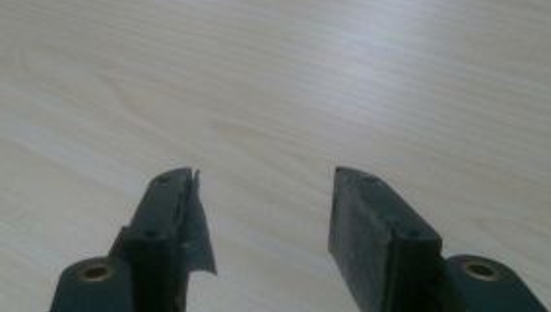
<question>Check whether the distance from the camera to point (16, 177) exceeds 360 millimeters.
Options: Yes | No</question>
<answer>No</answer>
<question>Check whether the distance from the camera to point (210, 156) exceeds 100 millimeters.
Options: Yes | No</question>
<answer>Yes</answer>
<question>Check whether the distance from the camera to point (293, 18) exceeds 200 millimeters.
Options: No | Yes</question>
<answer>Yes</answer>
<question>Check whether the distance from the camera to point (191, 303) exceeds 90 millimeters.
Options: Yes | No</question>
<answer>Yes</answer>
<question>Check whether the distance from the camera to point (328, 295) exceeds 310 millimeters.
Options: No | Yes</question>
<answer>No</answer>
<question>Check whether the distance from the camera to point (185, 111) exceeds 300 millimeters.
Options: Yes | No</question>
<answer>No</answer>
